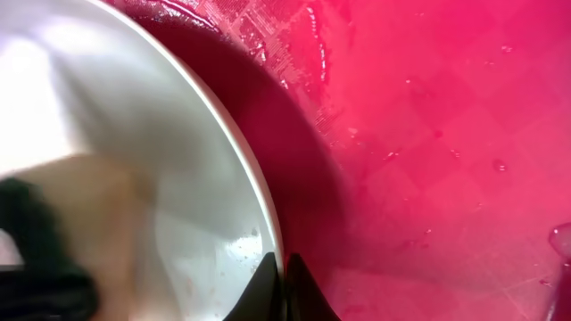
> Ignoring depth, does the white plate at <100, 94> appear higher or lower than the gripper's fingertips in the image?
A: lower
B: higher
B
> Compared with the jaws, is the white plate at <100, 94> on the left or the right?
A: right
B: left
B
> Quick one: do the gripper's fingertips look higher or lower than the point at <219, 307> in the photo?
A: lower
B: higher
B
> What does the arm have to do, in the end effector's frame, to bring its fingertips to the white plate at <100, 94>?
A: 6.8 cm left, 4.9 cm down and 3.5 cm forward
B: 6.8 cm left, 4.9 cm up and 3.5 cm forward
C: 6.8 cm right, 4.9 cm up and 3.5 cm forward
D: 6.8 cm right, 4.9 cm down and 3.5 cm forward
B
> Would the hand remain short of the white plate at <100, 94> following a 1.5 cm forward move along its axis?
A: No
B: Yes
B
